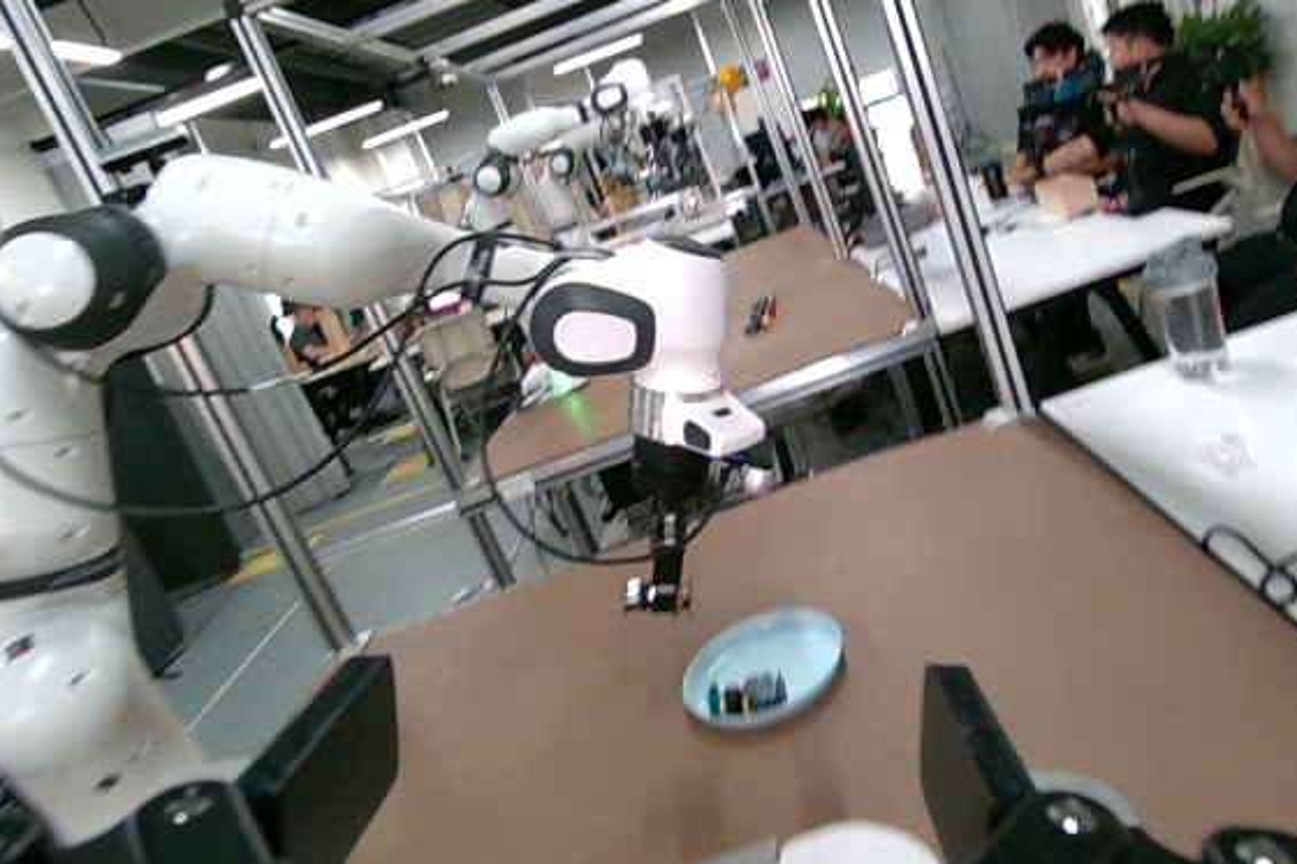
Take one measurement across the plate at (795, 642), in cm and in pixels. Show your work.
Actual size: about 18.2 cm
Edges: (681, 690), (841, 650)
Size in pixels = sqrt((841 - 681)^2 + (690 - 650)^2) = 165 px
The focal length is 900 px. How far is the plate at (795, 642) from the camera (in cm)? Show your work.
Distance from the camera = focal length * actual size / size in pixels = 900 * 18.2 / 165 = 99.3 cm
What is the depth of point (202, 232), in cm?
65.5
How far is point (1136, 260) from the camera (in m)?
2.095
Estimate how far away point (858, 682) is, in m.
0.930
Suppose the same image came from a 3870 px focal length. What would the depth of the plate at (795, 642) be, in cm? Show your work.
Distance from the camera = focal length * actual size / size in pixels = 3870 * 18.2 / 165 = 426.9 cm
